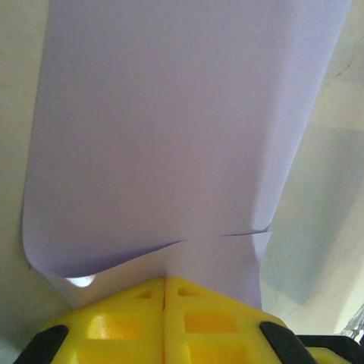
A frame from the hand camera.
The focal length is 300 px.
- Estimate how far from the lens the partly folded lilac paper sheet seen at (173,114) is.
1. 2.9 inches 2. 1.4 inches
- 1.
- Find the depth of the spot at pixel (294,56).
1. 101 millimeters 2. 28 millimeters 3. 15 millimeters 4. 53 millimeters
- 1.
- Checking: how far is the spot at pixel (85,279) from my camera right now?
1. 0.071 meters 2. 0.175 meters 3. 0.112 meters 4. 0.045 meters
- 1.
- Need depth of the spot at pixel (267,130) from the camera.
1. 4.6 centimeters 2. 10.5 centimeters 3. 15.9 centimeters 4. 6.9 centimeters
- 2.
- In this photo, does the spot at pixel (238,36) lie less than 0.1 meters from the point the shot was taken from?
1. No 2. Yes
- 2.
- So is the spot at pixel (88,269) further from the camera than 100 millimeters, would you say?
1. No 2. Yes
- 1.
